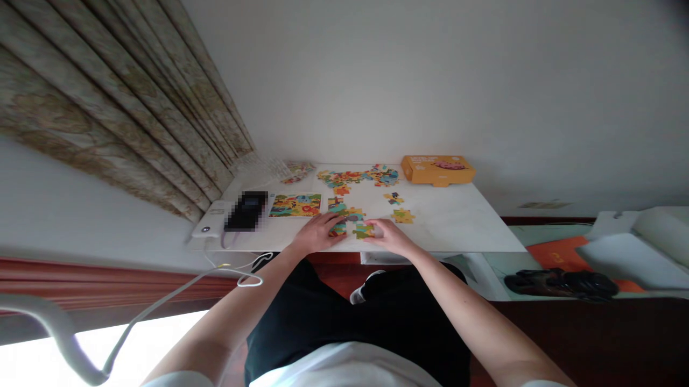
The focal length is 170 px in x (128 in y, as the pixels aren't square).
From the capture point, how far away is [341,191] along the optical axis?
0.593m

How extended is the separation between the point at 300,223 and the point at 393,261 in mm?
576

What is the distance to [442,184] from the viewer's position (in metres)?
0.618

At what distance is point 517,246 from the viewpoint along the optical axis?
0.458 m

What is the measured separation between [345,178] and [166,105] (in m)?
0.501

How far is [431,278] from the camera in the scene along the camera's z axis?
344 mm

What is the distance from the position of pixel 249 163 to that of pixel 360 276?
1066 mm

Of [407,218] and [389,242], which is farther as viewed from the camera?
[407,218]

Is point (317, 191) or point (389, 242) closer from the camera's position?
point (389, 242)

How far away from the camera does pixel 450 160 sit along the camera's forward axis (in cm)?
64.6

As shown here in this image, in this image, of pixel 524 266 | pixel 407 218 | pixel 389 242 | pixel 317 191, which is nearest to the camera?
pixel 389 242

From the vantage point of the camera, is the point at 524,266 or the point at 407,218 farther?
the point at 524,266

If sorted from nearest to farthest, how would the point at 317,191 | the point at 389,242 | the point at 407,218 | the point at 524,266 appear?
the point at 389,242
the point at 407,218
the point at 317,191
the point at 524,266

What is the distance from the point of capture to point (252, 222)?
50.2 centimetres

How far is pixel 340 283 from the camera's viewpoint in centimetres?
103.7

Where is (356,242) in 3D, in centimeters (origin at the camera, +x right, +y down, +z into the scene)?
(4.0, 17.2, 45.0)

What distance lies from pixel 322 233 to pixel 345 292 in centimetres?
88.0

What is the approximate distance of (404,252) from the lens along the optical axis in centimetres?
38.5

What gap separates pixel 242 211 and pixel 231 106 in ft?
1.348

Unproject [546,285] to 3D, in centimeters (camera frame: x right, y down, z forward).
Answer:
(61.8, 36.8, 50.5)

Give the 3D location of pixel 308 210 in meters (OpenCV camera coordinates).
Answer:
(-0.105, 0.066, 0.527)

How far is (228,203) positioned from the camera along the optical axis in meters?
0.520

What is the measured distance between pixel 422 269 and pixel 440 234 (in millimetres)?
164
